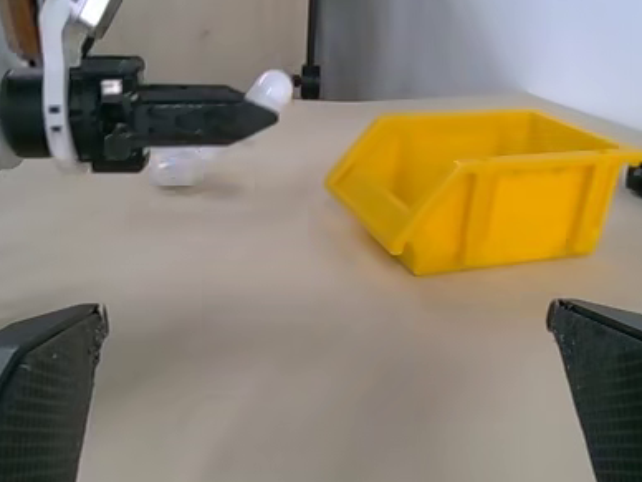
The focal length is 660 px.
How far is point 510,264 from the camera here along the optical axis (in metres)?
0.459

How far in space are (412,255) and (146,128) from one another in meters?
0.185

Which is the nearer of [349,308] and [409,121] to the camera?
[349,308]

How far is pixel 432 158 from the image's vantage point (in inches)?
20.94

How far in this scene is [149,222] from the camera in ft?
1.606

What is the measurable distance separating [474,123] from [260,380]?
0.314 meters

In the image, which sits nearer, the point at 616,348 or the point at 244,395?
the point at 616,348

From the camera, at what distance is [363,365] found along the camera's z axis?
13.16 inches

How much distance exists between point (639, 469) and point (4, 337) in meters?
0.079

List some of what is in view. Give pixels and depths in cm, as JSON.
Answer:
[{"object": "bin", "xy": [492, 194], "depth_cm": 42.4}]

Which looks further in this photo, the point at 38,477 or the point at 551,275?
the point at 551,275

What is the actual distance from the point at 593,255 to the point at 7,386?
1.568 feet

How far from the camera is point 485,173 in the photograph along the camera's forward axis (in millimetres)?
412

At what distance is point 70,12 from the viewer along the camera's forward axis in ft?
1.073

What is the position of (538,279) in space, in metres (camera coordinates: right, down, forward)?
(0.146, 0.026, 0.442)

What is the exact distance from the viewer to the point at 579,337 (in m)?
0.097

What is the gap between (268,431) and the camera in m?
0.281

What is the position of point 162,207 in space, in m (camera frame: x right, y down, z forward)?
(-0.126, -0.026, 0.520)
